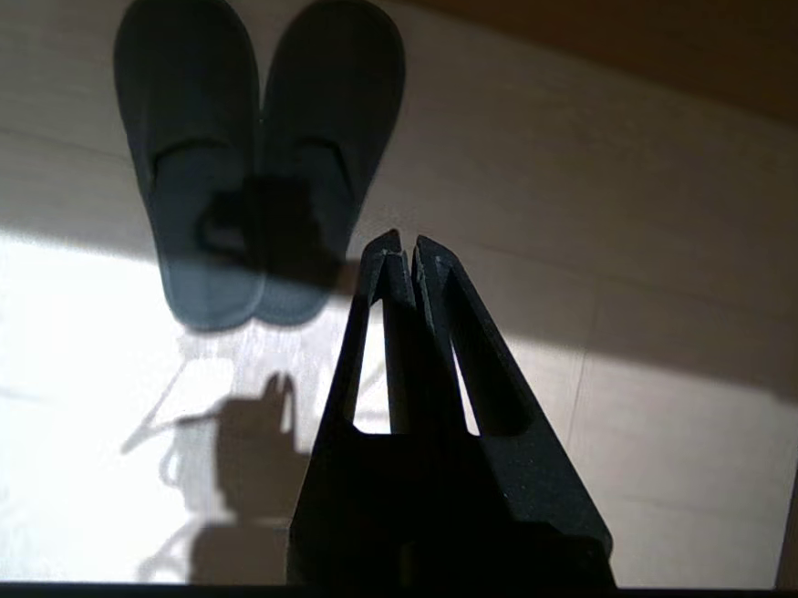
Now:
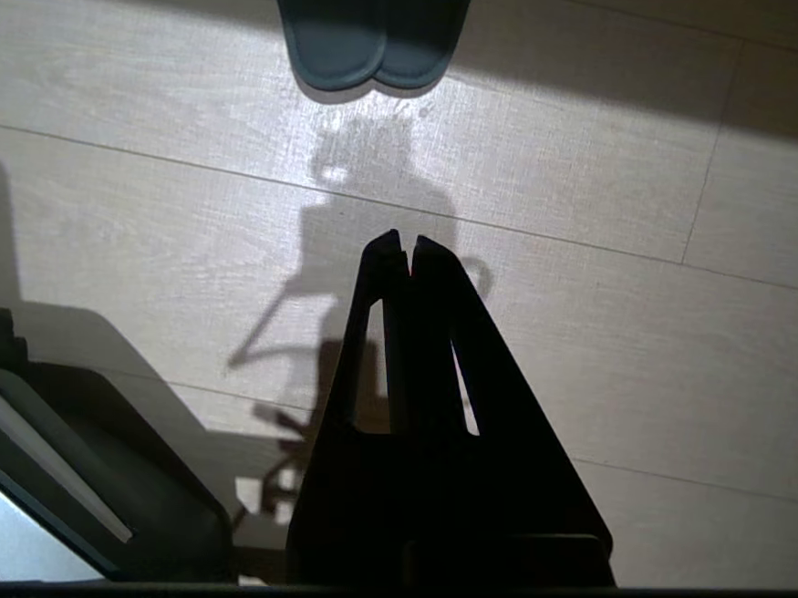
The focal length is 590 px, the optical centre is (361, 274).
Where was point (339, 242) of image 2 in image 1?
[215, 479]
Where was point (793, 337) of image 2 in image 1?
[665, 550]
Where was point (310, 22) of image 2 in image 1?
[187, 263]
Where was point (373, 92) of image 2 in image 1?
[253, 327]
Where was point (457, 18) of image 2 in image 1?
[339, 257]
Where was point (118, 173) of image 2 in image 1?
out of view
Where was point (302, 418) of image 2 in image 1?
out of view
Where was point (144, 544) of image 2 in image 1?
out of view
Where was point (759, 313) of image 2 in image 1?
[633, 528]
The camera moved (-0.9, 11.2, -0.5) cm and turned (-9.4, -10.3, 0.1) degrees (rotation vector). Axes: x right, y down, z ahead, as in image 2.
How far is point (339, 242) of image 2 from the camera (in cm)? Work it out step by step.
In image 1: (215, 479)
Lens distortion: small
Corrected for the turn = (215, 479) rotated by (9.4, 10.3, -0.1) degrees = (328, 372)
Disparity in y = 372 - 242 = 130 px
Pixels from centre = 372 - 274 = 98 px
Depth = (focal length * move down - pixels from centre * move ahead) / disparity = (590 * 11.2 - 98 * (-0.5)) / 130 = (6608 - (-49)) / 130 = 6657 / 130 = 51.2 cm
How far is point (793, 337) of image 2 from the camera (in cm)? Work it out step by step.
In image 1: (665, 550)
Lens distortion: small
Corrected for the turn = (665, 550) rotated by (9.4, 10.3, -0.1) degrees = (789, 463)
Disparity in y = 463 - 337 = 126 px
Pixels from centre = 463 - 274 = 189 px
Depth = (focal length * move down - pixels from centre * move ahead) / disparity = (590 * 11.2 - 189 * (-0.5)) / 126 = (6608 - (-94.5)) / 126 = 6702.5 / 126 = 53.2 cm
